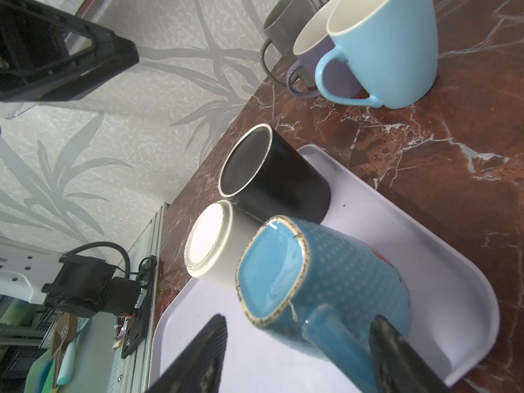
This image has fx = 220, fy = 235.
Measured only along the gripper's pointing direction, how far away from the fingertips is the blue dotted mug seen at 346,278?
approximately 0.8in
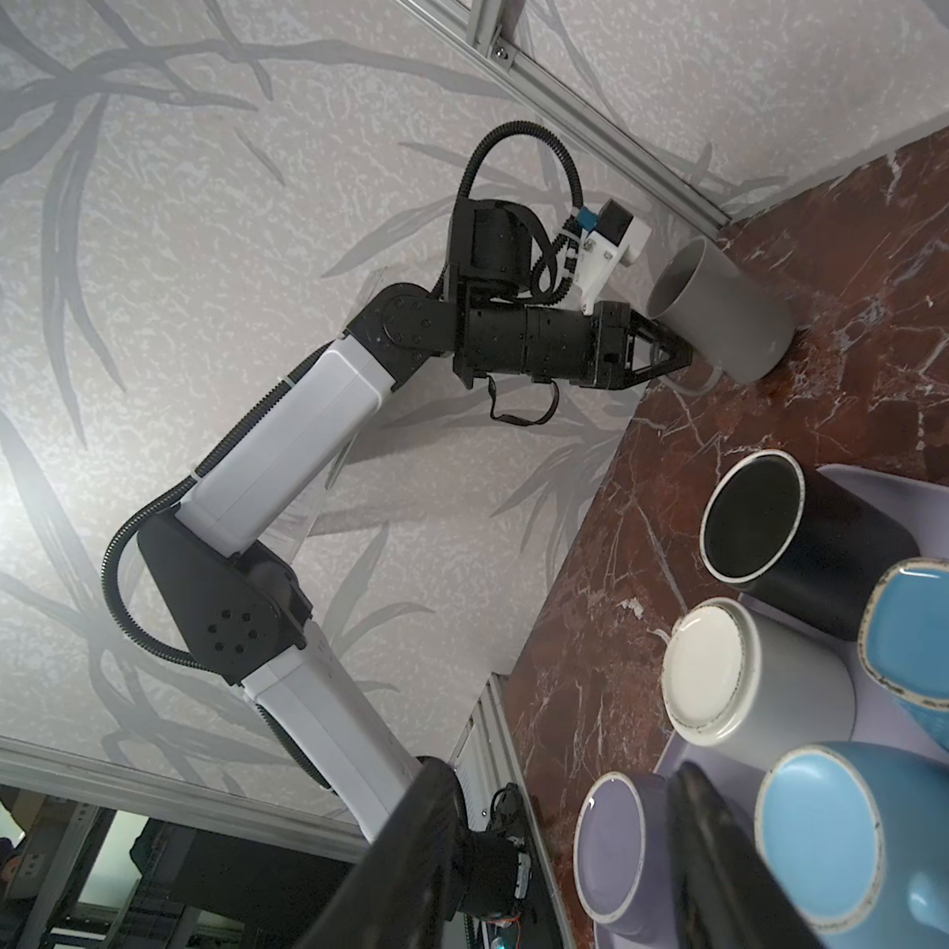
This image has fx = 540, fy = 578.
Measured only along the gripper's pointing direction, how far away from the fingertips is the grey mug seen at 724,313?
approximately 16.3in
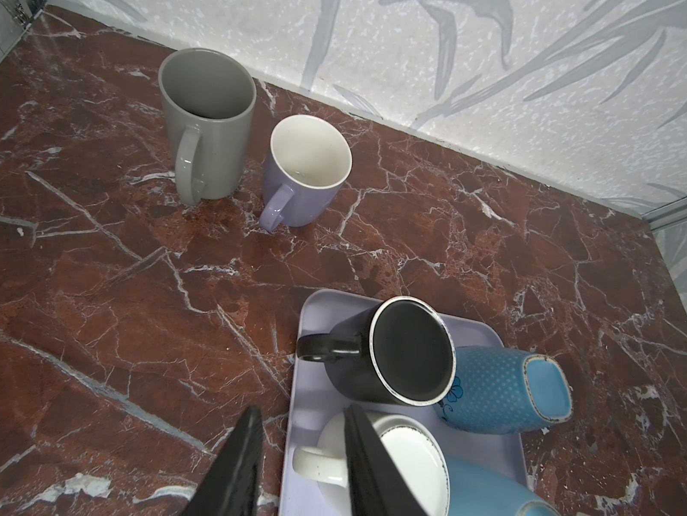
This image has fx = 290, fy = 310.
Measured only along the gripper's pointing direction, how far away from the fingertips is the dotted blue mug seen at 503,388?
approximately 4.5in
